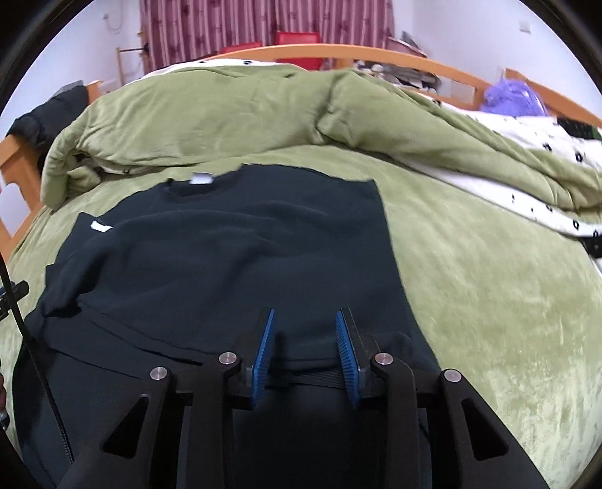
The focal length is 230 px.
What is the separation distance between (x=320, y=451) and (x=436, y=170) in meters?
0.438

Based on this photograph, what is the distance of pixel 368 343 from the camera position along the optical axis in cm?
9.1

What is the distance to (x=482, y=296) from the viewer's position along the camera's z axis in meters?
0.192

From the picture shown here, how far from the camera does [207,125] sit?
0.417m

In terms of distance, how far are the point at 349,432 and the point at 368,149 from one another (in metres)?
0.442

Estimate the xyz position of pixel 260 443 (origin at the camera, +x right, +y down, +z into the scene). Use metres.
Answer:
(-0.031, 0.128, 0.118)

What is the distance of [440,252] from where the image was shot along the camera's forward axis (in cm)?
23.8

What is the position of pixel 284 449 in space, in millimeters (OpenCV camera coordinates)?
(-14, 130, 115)

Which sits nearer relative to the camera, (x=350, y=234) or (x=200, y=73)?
(x=350, y=234)

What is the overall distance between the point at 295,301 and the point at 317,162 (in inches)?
11.21

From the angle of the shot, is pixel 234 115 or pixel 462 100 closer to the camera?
pixel 234 115

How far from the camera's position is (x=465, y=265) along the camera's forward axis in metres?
0.222

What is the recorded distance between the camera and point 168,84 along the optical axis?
0.403 metres

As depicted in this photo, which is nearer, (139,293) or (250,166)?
(139,293)

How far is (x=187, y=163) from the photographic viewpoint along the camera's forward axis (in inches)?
16.55

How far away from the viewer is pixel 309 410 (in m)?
0.136

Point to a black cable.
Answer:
(34, 360)

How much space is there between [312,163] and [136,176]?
435 millimetres
